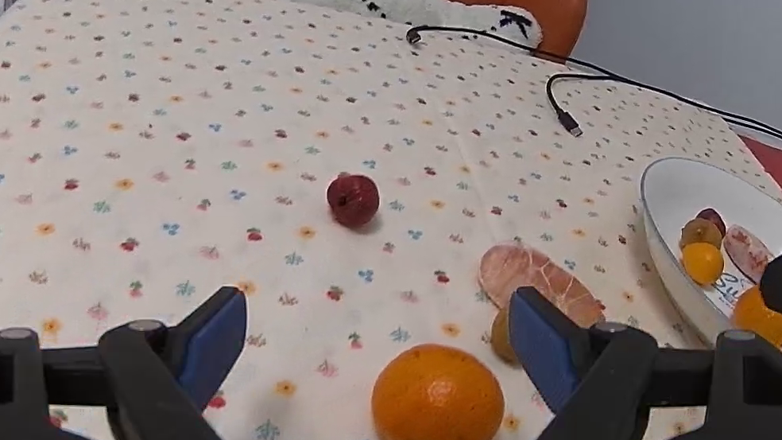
Suppose the image is rotated 180 degrees. Which of the peeled pomelo segment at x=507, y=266 or the orange at x=436, y=399 would end up nearer the bottom edge?
Answer: the peeled pomelo segment
To pass between the peeled pomelo segment and the red fruit at x=353, y=198 without going around either, which side of the red fruit at x=353, y=198 should the fingers skim past, right or left?
Answer: right
If the camera were pointing due south, would the red fruit at x=353, y=198 be west or east of the peeled pomelo segment?
Answer: east
If this photo were flipped upside down, would the peeled pomelo segment appear below the orange at x=436, y=399?
Answer: yes
Suppose the lens is sharp at the distance of the orange at x=436, y=399. Is the peeled pomelo segment blurry from being in front of the focus or behind the focus?
Answer: behind the focus
